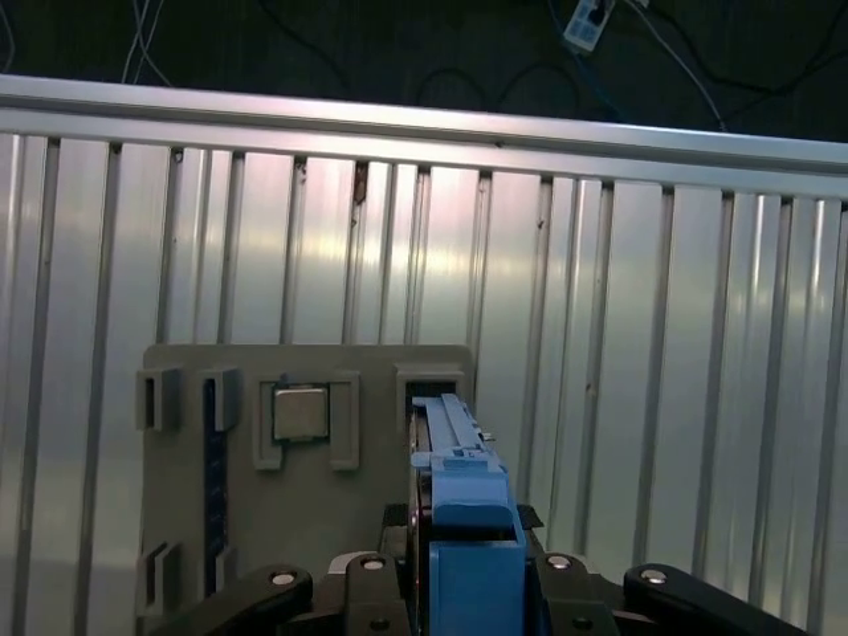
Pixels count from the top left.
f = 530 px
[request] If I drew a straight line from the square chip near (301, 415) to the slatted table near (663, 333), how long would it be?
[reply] about 23.7 cm
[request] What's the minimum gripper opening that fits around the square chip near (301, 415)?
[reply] about 3.2 cm
